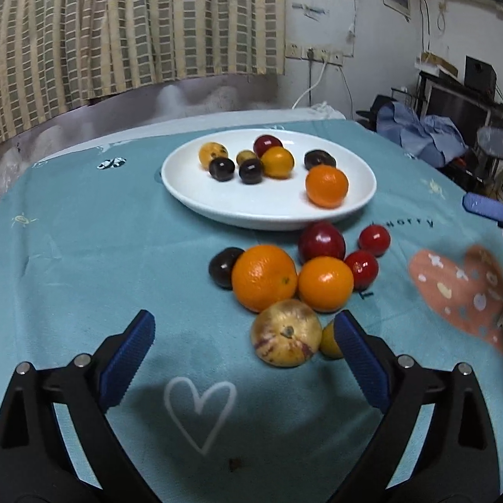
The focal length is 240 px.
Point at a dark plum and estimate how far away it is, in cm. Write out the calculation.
Position in the image: (224, 267)
Edge pixels: (217, 286), (229, 247)
Apparent size = √((229 - 217)² + (286 - 247)²) = 41 px
Physical size ≈ 2.9 cm
Depth = focal length × physical size / apparent size = 240 × 2.9 / 41 = 17.0 cm
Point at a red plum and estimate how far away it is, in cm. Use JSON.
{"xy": [267, 144], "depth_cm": 29.6}
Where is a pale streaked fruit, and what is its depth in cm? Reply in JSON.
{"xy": [286, 339], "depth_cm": 11.9}
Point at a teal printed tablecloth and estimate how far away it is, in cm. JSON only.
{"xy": [89, 252], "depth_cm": 20.1}
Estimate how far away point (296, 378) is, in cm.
12.3
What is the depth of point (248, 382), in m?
0.124
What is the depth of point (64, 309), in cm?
15.2
